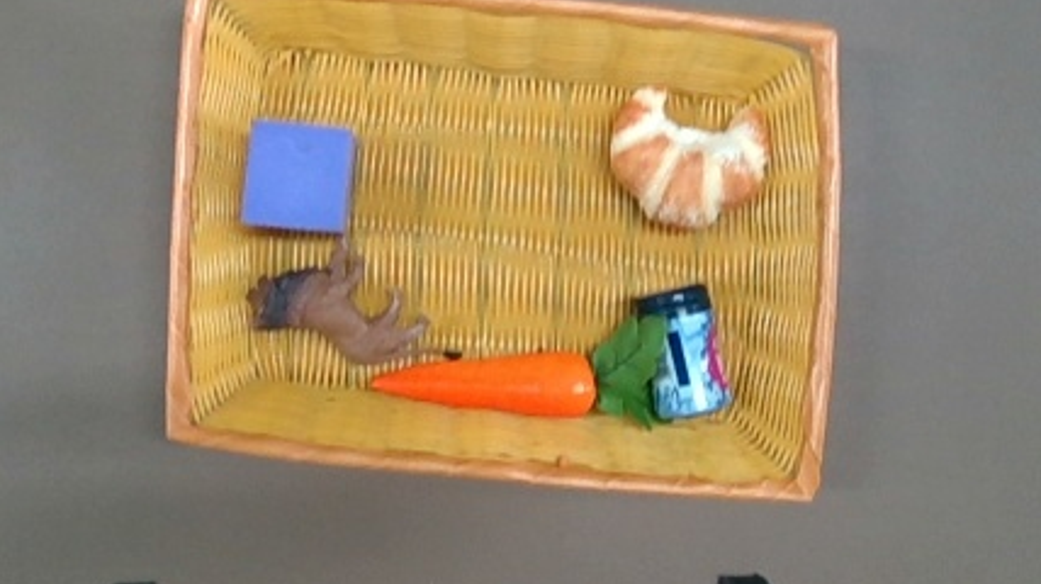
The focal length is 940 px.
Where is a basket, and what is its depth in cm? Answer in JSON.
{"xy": [477, 98], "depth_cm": 62.5}
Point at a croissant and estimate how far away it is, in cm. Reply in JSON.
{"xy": [687, 173], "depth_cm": 57.7}
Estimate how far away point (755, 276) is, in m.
0.612
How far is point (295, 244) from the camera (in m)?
0.612
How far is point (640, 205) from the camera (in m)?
0.598
